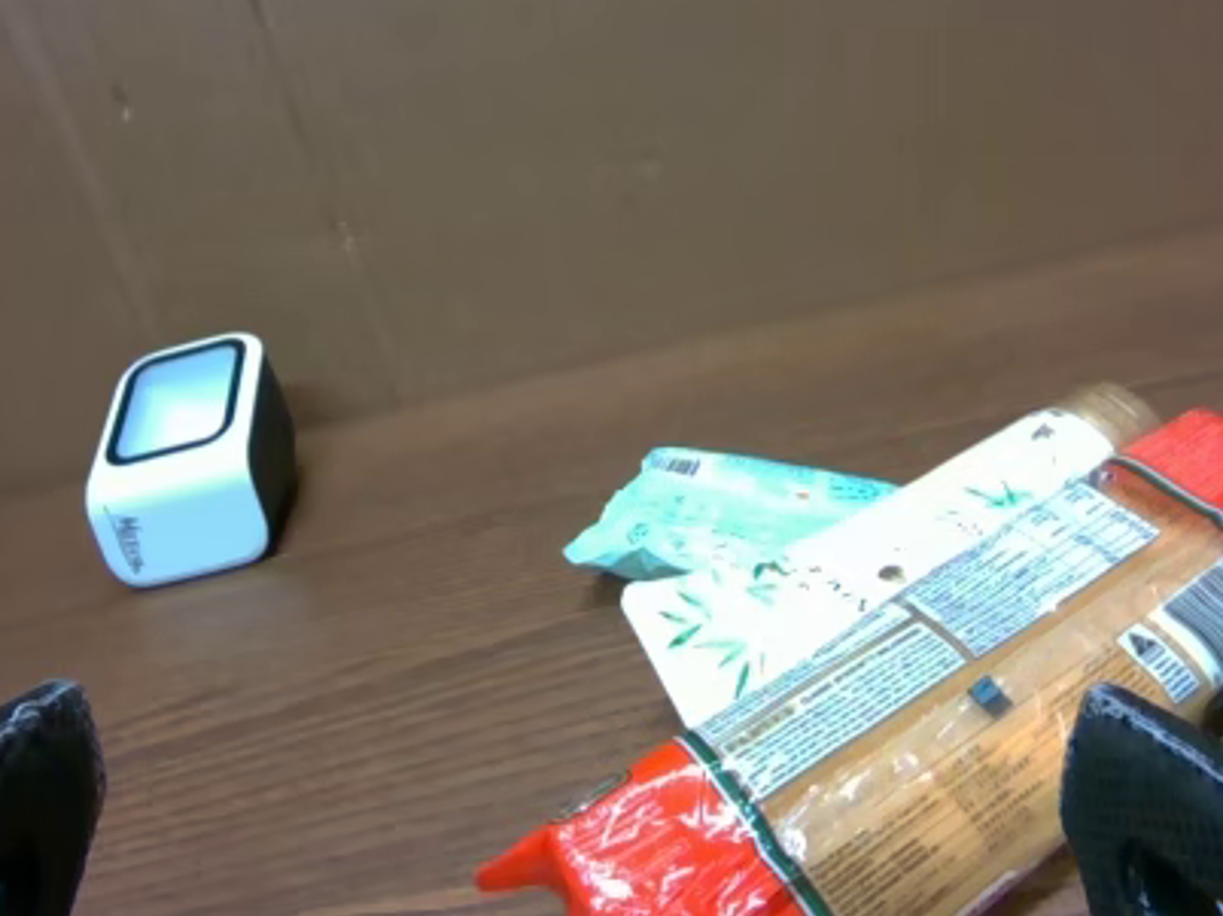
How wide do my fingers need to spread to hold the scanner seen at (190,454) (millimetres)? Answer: approximately 112 mm
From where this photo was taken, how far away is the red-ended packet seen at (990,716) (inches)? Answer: approximately 10.3 in
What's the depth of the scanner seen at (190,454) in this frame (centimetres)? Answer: approximately 50.3 cm
